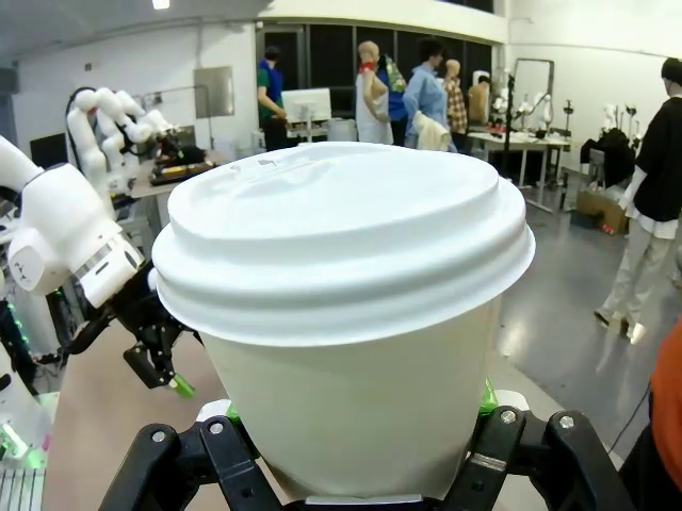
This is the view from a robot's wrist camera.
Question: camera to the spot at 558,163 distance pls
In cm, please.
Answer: 504.3 cm

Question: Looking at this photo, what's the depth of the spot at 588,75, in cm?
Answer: 492.0 cm

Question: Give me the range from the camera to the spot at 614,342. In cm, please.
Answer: 200.6 cm

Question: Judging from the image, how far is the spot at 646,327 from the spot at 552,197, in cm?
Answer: 305.6 cm

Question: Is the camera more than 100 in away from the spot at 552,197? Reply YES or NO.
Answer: YES

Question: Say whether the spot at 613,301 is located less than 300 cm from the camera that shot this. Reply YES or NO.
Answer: YES

